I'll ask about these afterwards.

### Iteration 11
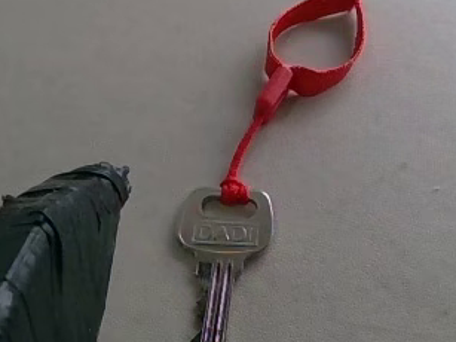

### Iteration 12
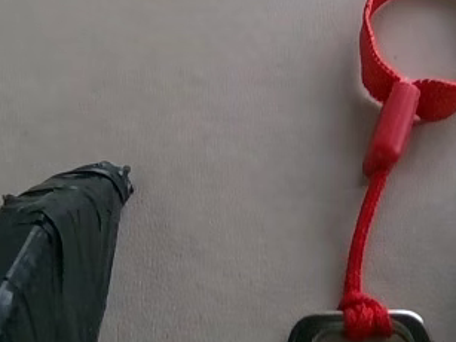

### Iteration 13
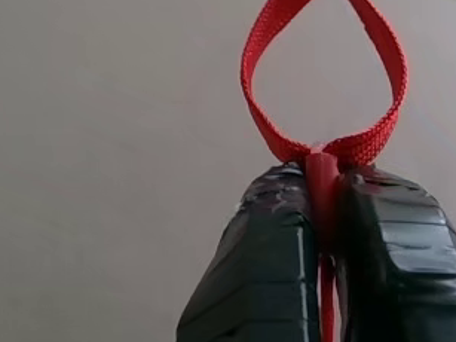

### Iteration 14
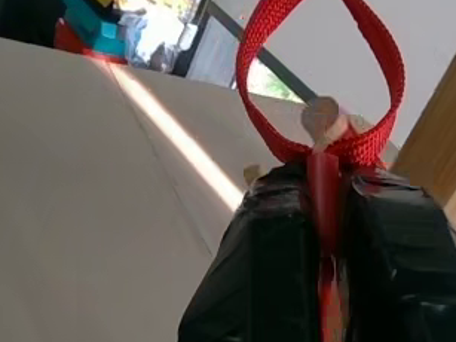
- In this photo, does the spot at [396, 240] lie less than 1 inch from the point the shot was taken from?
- No.
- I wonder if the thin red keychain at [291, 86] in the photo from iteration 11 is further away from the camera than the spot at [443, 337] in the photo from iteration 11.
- Yes.
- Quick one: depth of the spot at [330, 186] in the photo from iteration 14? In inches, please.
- Roughly 3.4 inches.
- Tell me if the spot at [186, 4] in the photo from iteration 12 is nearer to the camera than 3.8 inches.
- No.
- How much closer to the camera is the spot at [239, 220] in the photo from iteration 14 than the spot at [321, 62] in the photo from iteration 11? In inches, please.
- 6.3 inches.
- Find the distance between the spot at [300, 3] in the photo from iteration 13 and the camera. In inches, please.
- Roughly 4.2 inches.
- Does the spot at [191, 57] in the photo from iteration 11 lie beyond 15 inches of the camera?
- No.
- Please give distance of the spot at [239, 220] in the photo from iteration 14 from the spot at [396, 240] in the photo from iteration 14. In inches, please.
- Roughly 0.8 inches.
